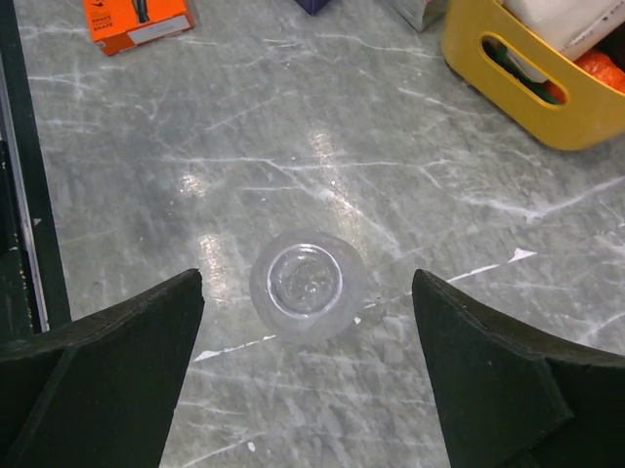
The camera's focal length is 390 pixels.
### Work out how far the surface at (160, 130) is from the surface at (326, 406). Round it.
31 centimetres

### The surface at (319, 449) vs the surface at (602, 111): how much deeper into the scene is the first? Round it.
5 centimetres

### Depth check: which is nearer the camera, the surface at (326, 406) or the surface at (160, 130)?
the surface at (326, 406)

